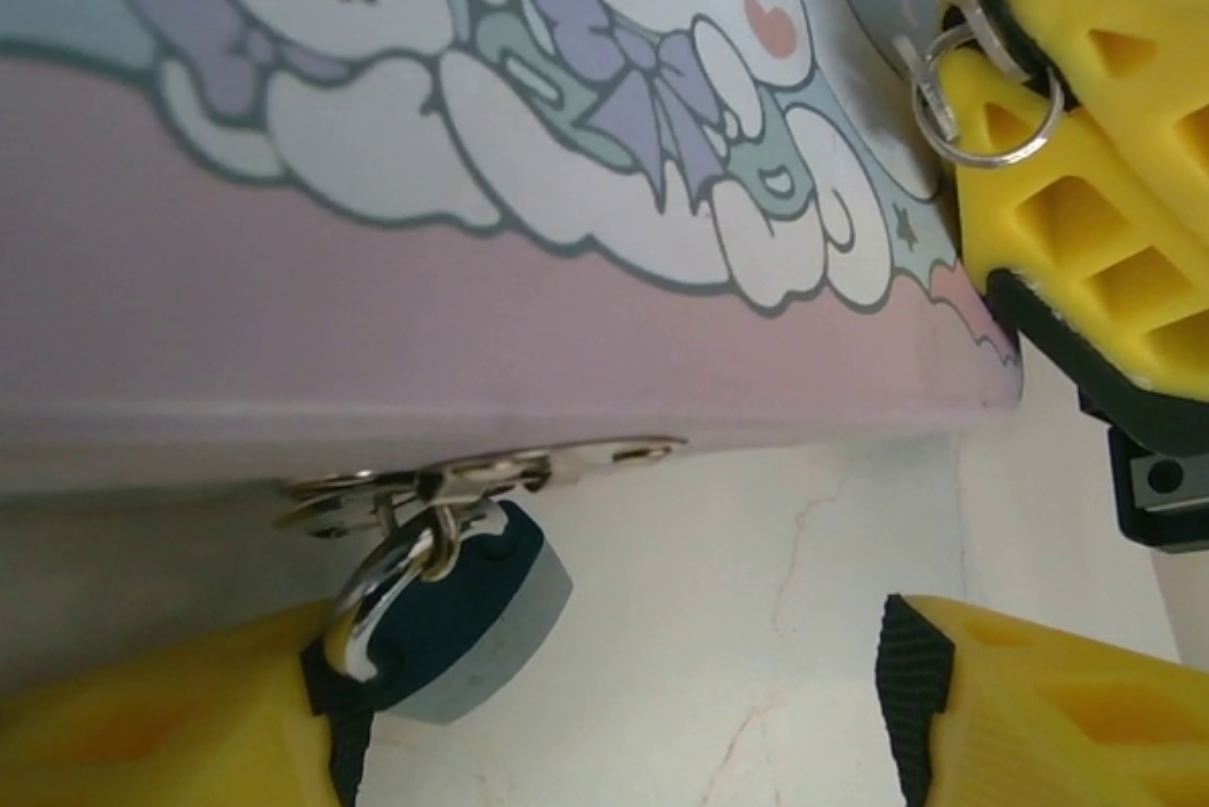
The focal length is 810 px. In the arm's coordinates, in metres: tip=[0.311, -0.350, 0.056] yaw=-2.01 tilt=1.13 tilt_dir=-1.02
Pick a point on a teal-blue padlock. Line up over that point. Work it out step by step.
Teal-blue padlock: at (450, 611)
Spot straight below the gripper: (425, 647)
Error right in the picture ≈ -0.020 m (measured parallel to the ground, though from here the point appears right of the landing spot)
Error up in the picture ≈ 0.002 m
Picture right, in the arm's axes = (cos(yaw), sin(yaw)) = (cos(-2.01), sin(-2.01)) = (-0.425, -0.905)
Picture up, in the arm's axes = (-sin(yaw), cos(yaw)) = (0.905, -0.425)
Move = error right · picture right + error up · picture up = -0.020 · (-0.425, -0.905) + 0.002 · (0.905, -0.425) = (0.010, 0.017) m
Goal = tip + move = (0.311, -0.350) + (0.010, 0.017) = (0.321, -0.333) m
Length of the move = √(0.010² + 0.017²) = 0.01972 m
Lined up already (within 0.02 m)? 0.01972 < 0.02, so yes
